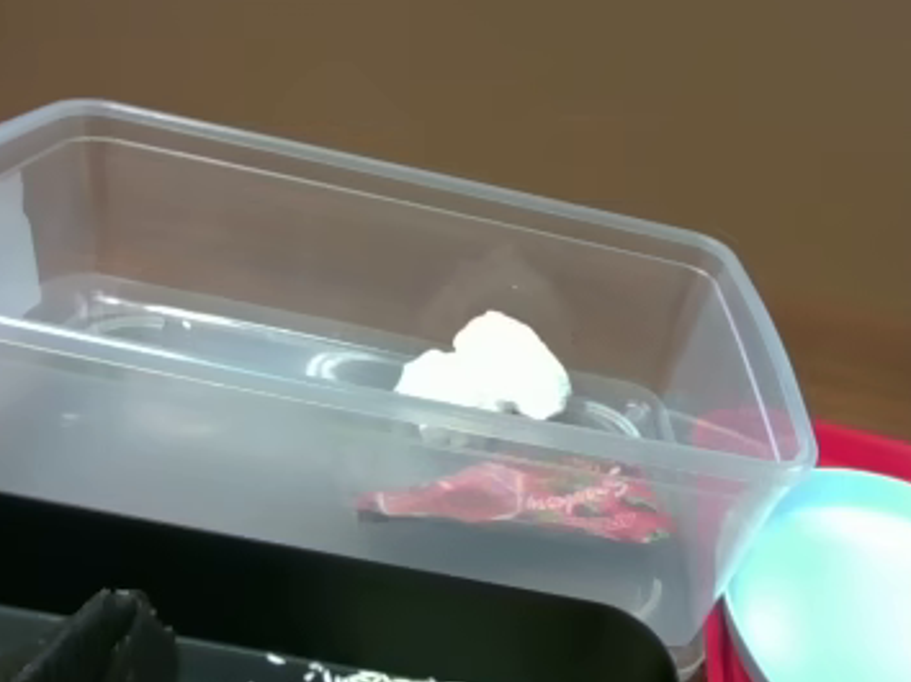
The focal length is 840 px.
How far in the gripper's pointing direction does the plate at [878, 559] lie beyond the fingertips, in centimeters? Something like 23.4 cm.
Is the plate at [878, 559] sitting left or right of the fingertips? The plate at [878, 559]? right.
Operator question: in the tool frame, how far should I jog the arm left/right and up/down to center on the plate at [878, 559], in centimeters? You'd move 14.1 cm right and 19.1 cm down.
